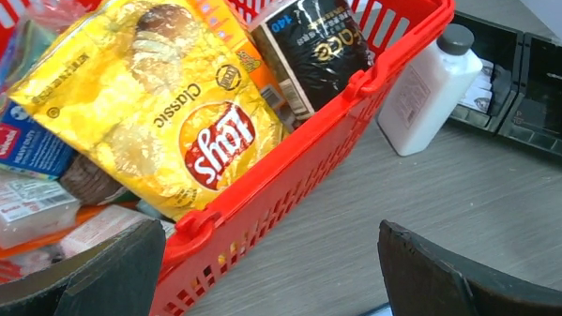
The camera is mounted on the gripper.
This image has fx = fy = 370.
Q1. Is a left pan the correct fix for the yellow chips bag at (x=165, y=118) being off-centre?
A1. yes

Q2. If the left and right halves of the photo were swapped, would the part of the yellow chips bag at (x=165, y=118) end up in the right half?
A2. yes

